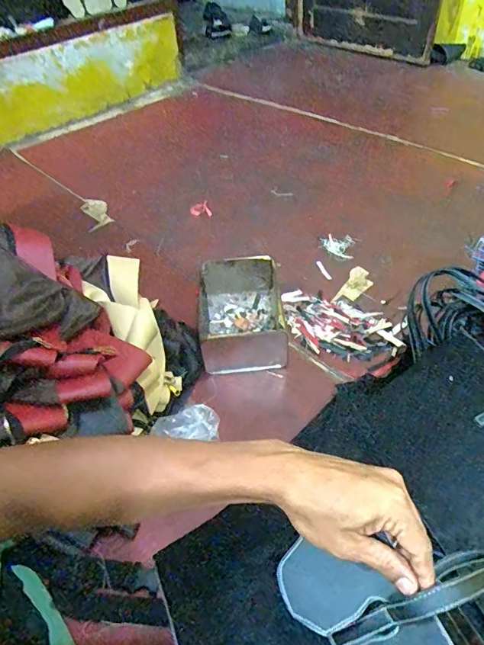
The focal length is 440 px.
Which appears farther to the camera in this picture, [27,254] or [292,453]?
[27,254]

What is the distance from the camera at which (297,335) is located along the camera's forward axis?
37.62 inches

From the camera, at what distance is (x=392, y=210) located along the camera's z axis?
1381 mm

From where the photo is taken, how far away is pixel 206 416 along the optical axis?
0.815 metres

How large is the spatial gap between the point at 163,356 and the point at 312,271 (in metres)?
0.492

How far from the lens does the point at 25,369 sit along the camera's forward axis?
602 millimetres

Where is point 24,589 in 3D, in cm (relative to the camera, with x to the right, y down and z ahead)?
(-30.5, 37.5, 61.7)

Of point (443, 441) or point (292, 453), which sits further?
point (443, 441)

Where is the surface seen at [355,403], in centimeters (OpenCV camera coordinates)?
(20.1, 14.4, 78.0)

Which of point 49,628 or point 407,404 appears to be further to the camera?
point 407,404

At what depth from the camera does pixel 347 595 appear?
34.2cm

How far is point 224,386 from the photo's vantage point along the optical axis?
2.964 ft

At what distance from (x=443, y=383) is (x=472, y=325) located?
0.357ft

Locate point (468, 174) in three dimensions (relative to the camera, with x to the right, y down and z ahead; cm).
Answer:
(75.1, -49.2, 146.0)

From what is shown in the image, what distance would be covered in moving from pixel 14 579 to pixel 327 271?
2.907 ft

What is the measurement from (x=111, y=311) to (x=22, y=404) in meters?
0.223

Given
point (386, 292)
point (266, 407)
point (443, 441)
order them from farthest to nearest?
point (386, 292)
point (266, 407)
point (443, 441)

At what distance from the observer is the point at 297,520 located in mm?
325

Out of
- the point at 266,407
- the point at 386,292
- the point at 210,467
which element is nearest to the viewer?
the point at 210,467

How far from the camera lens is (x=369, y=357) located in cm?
90.9

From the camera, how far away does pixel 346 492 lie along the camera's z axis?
1.034 ft

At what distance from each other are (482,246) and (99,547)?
804 millimetres

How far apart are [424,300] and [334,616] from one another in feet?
1.844
